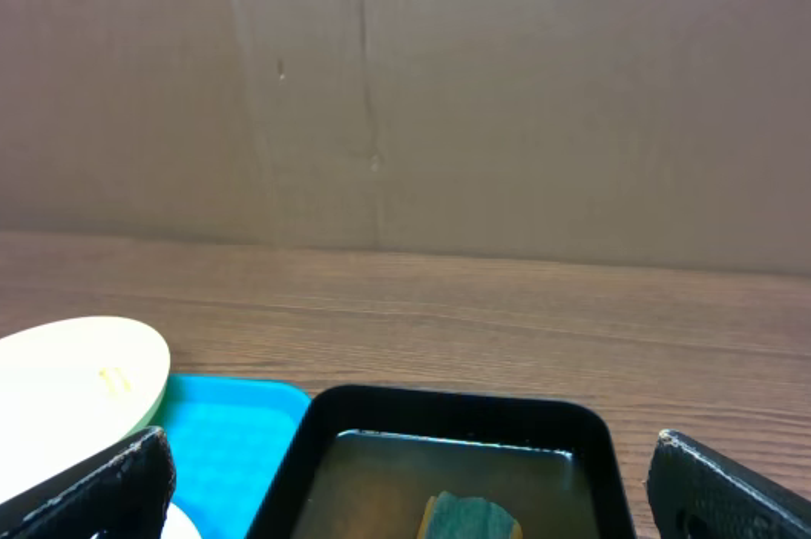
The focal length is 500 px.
1. Using camera axes x right, y down, z forward, what displacement in mm would take the gripper's fingertips to the sponge?
(33, 102, 173)
